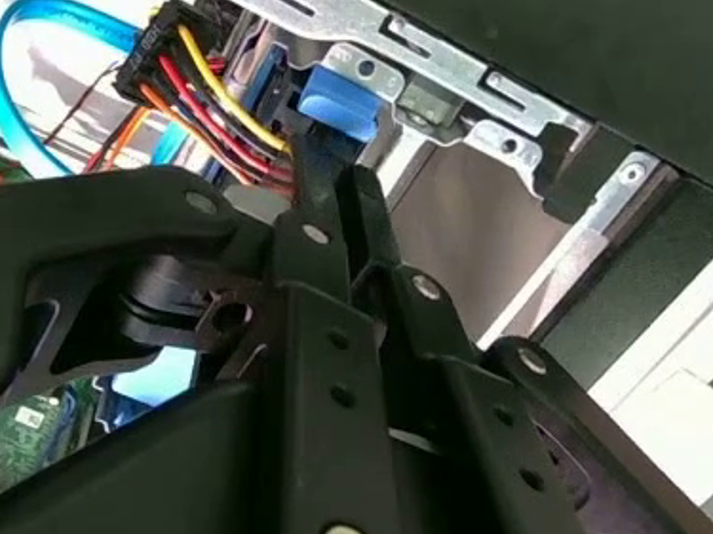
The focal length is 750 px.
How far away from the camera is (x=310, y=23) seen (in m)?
0.137

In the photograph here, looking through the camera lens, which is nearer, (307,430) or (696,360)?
(307,430)

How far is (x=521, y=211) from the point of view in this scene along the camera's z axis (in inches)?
8.56

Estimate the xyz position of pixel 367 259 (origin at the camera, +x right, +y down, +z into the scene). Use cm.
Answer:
(0.2, -0.1, 13.2)

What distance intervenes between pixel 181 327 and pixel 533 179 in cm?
9.2

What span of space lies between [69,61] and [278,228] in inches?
8.87

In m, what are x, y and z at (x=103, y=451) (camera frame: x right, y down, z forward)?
(-0.024, 0.018, 0.071)

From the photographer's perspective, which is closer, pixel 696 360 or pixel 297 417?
pixel 297 417

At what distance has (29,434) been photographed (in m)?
0.381

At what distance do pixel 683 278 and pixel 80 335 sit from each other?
126 mm

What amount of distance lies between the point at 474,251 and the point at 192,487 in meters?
0.191

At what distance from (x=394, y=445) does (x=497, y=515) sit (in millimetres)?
17

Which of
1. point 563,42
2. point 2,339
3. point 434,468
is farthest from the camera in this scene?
point 563,42

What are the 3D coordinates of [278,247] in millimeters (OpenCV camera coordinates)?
(-12, -3, 111)

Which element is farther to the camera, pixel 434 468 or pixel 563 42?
pixel 563 42

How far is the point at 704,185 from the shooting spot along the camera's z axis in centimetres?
15.7

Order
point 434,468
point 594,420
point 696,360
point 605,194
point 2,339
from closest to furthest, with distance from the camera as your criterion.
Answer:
point 2,339 → point 434,468 → point 594,420 → point 605,194 → point 696,360

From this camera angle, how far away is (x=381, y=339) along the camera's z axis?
0.121m

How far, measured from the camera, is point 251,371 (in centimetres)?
9.4

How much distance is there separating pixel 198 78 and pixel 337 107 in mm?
32

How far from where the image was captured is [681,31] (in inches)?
5.49

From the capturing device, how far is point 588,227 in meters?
0.167

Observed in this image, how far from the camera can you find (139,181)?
10.5 centimetres
